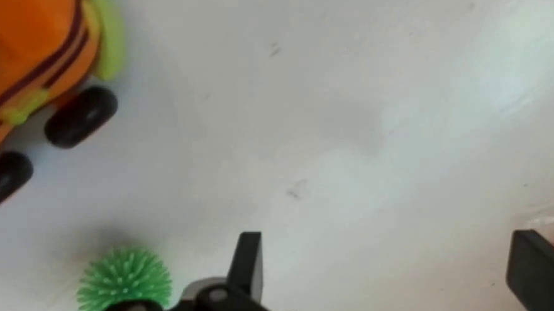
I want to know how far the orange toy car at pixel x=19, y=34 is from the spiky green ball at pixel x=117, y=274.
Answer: 100mm
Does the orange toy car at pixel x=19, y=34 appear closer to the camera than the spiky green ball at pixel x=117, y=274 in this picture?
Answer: yes
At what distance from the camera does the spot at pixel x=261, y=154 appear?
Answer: 209mm
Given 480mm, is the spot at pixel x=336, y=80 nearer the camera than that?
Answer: yes
